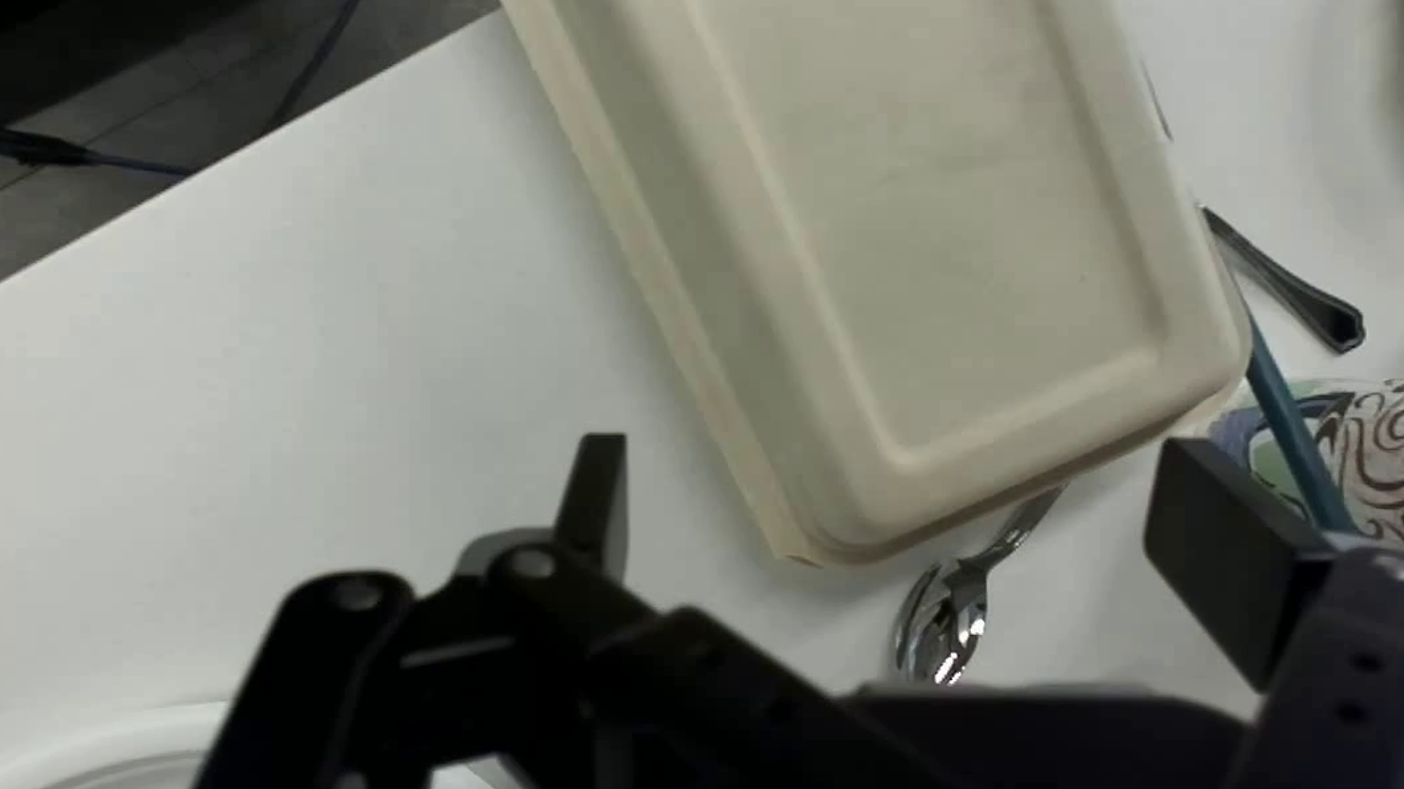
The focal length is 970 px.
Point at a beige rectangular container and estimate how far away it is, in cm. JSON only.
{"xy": [909, 194], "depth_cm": 23.7}
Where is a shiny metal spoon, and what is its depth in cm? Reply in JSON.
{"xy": [947, 614], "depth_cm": 34.3}
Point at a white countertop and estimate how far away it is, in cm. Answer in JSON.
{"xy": [351, 327], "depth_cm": 29.0}
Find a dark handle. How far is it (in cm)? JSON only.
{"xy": [1287, 282], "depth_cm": 38.3}
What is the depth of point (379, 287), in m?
0.29
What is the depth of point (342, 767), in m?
0.08
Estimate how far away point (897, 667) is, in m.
0.35
